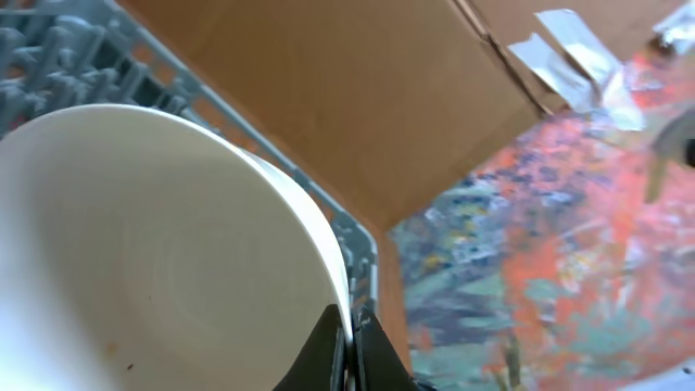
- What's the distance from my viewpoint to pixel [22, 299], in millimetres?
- Approximately 123 mm.
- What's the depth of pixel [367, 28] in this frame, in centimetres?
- Close to 68.6 cm.
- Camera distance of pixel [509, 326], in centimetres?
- It's 102.3 cm away.
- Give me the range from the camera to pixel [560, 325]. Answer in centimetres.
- The depth is 101.1 cm.
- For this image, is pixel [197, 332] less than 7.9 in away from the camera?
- Yes.
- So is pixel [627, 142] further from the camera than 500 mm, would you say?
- Yes.
